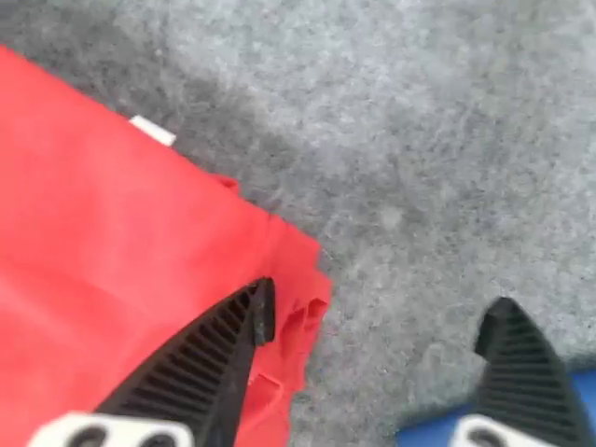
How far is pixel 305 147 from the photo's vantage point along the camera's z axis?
16.1 cm

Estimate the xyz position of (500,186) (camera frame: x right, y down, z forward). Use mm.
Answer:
(84, -16, 174)

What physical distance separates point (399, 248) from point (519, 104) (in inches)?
2.93

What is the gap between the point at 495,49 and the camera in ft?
0.530

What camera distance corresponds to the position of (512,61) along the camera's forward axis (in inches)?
6.43

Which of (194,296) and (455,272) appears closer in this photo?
(194,296)

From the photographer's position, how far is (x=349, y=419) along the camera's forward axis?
0.190 meters

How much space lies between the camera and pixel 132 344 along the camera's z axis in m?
0.143

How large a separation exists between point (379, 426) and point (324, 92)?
0.149 meters

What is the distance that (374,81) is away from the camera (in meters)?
0.159

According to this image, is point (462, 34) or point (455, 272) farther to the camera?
point (455, 272)

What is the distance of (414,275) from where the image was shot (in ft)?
0.584

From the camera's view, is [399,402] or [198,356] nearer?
[198,356]

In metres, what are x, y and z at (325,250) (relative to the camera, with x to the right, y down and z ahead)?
(0.011, 0.011, 0.171)

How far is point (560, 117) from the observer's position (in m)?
0.171

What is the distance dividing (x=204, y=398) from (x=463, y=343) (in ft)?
0.458

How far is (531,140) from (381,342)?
105 mm

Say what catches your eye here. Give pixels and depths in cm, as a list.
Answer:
- blue shirt (446, 432): 18.4 cm
